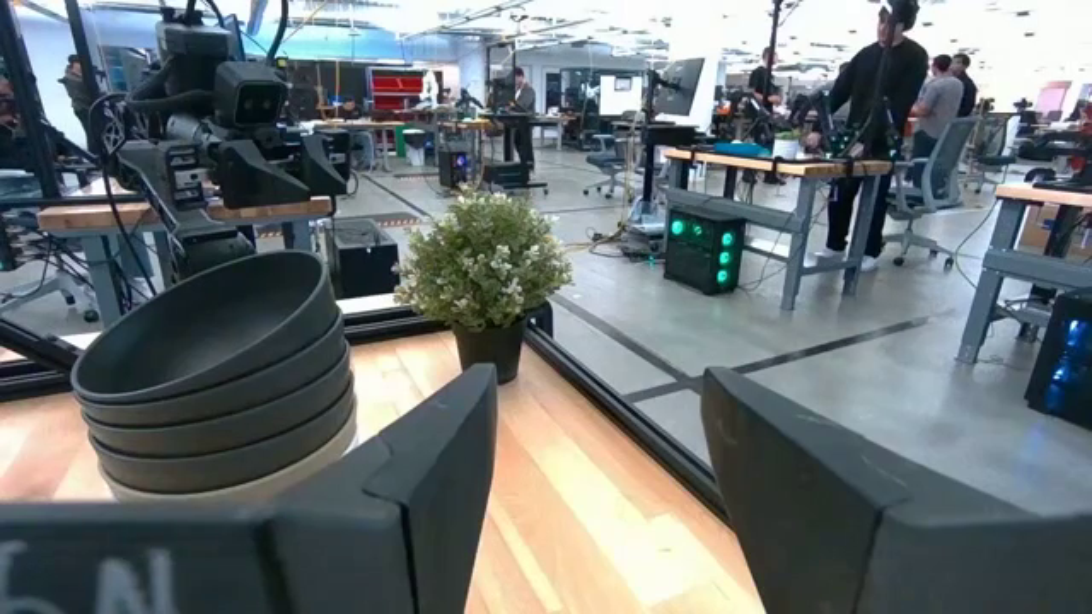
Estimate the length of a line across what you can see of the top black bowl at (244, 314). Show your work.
Physical span: about 15.0 cm
Edge pixels: (72, 375), (330, 286)
Span in the image = sqrt((330 - 72)^2 + (375 - 286)^2) = 273 px
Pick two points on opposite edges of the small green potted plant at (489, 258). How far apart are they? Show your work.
Physical span: about 15.9 cm
Edge pixels: (450, 326), (524, 199)
Span in the image = sqrt((524 - 450)^2 + (326 - 199)^2) = 147 px
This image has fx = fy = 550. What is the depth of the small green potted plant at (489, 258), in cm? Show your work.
Depth = focal length * physical span / span in the image = 550 * 15.9 / 147 = 59.5 cm
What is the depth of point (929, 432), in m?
2.24
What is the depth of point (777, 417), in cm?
8.1
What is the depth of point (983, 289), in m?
2.88
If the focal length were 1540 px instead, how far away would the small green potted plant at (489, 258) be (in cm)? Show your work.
Depth = focal length * physical span / span in the image = 1540 * 15.9 / 147 = 166.6 cm
